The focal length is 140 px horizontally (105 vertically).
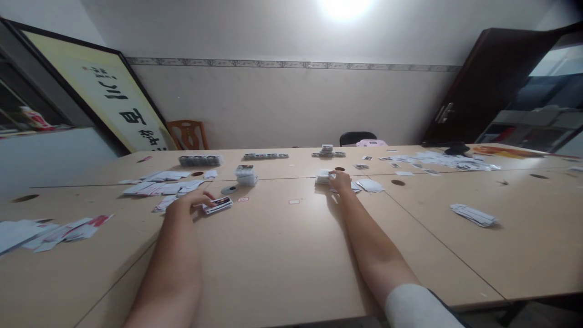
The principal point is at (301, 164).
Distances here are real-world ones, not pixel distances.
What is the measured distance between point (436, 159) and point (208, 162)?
1.385m

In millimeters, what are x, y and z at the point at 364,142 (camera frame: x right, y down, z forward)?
(712, -327, 1621)

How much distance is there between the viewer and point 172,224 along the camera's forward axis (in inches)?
12.07

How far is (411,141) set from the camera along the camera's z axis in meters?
2.378

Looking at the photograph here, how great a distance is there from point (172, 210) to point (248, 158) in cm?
60.4

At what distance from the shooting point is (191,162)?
2.569ft

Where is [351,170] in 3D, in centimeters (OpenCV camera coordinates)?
(26.4, 4.5, 75.1)

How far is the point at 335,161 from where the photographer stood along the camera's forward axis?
0.883 meters

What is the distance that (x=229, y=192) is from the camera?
57.3 cm

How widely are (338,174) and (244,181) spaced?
373 millimetres

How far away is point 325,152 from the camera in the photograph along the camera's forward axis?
936mm

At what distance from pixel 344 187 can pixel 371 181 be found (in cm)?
25.1

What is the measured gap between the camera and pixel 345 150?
3.547ft

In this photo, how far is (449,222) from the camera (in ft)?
1.409

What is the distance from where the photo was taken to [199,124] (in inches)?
77.39

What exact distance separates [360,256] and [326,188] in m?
0.317

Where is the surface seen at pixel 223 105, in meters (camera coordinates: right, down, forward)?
(-1.075, -1.094, 2.002)

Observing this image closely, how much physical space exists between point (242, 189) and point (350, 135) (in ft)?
4.907
